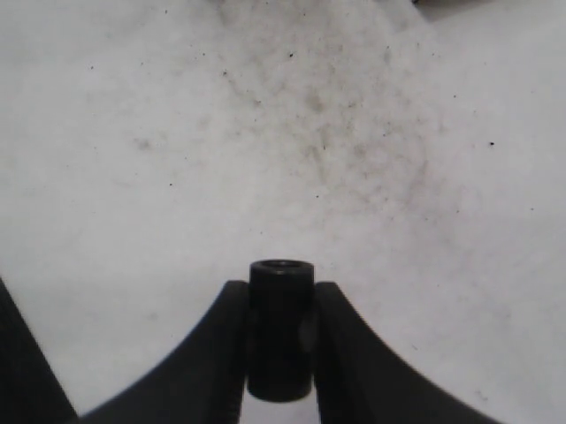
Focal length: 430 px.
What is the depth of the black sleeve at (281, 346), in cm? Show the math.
Actual size: about 3.4 cm
Opposite edges: (280, 402), (283, 260)
Apparent size = sqrt((283 - 280)^2 + (402 - 260)^2) = 142 px
Distance from the camera = focal length * actual size / apparent size = 430 * 3.4 / 142 = 10.3 cm
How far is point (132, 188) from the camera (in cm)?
30.7
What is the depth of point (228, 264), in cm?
31.2
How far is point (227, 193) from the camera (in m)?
0.319
